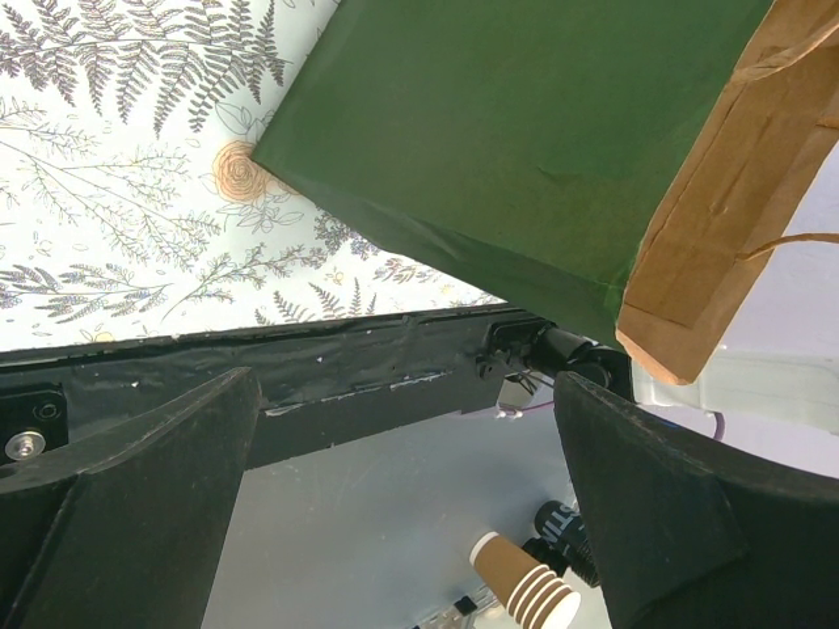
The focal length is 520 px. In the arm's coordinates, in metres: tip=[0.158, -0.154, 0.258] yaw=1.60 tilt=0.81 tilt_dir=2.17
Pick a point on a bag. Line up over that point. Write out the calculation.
Bag: at (505, 143)
Where the gripper would land: (145, 213)
Gap right in the picture: about 0.076 m
Gap up in the picture: about 0.055 m
Picture right, in the arm's axes = (cos(yaw), sin(yaw)) = (cos(1.60), sin(1.60)) = (-0.029, 1.000)
Picture up, in the arm's axes = (-sin(yaw), cos(yaw)) = (-1.000, -0.029)
Move = gap right * picture right + gap up * picture up = 0.076 * (-0.029, 1.000) + 0.055 * (-1.000, -0.029) = (-0.057, 0.074) m
New position = tip + move = (0.158, -0.154) + (-0.057, 0.074) = (0.101, -0.080) m
Length of the move = sqrt((-0.057)^2 + 0.074^2) = 0.093 m
Lined up already (within 0.02 m)? 0.093 >= 0.02, so no
